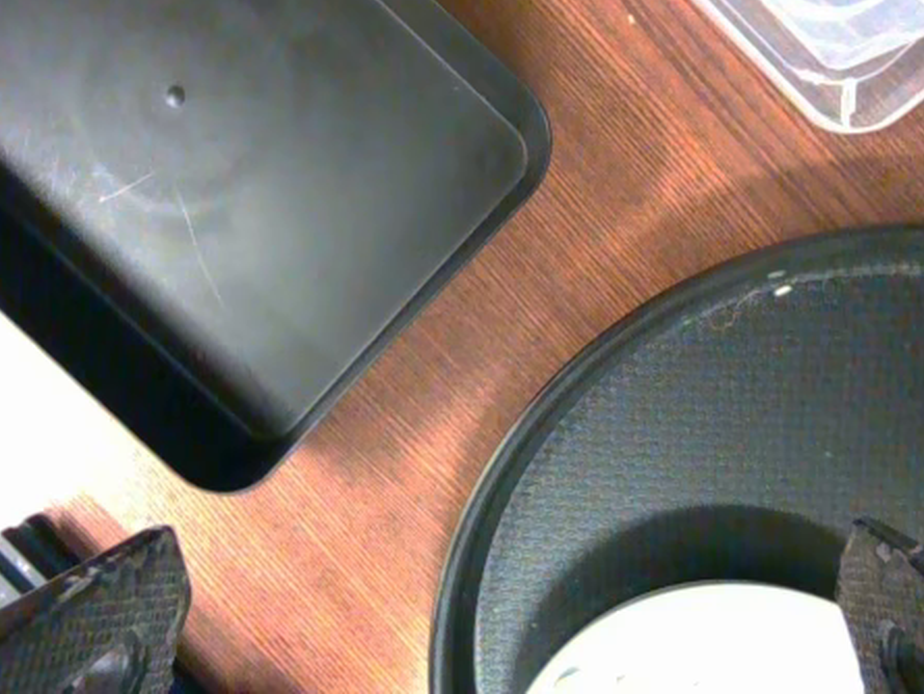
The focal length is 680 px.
end effector lateral offset to the black tray at (x=916, y=379)	16 cm to the right
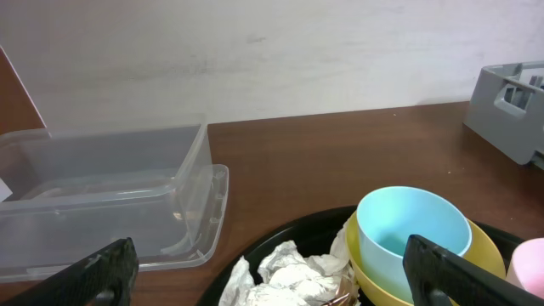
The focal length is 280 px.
end effector lateral offset to the bowl at (x=401, y=211)	13 cm to the right
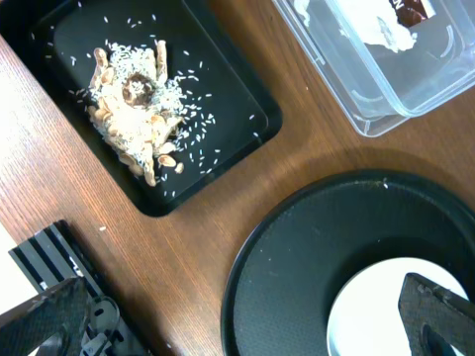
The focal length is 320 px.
end effector lateral offset to the black tray at (x=368, y=217)	15 cm to the right
